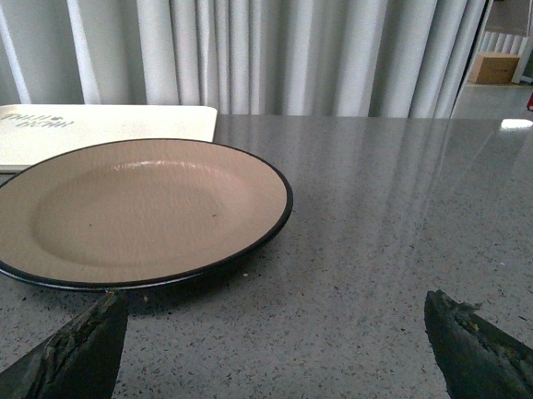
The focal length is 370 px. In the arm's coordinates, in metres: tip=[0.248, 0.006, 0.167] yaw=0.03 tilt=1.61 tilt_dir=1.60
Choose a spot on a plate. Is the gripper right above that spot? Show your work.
Plate: pixel (136, 214)
Spot straight below the gripper: below the picture
Error right in the picture ≈ -0.095 m
Error up in the picture ≈ 0.195 m
Picture right, in the arm's axes = (cos(yaw), sin(yaw)) = (cos(0.03), sin(0.03)) = (1.000, 0.030)
Picture up, in the arm's axes = (-sin(yaw), cos(yaw)) = (-0.030, 1.000)
Move = error right × picture right + error up × picture up = -0.095 × (1.000, 0.030) + 0.195 × (-0.030, 1.000) = (-0.101, 0.192) m
Goal = tip + move = (0.248, 0.006) + (-0.101, 0.192) = (0.147, 0.198) m
Distance to move = √((-0.101)² + 0.192²) = 0.217 m
Lined up (within 0.02 m)? 0.217 ≥ 0.02, so no
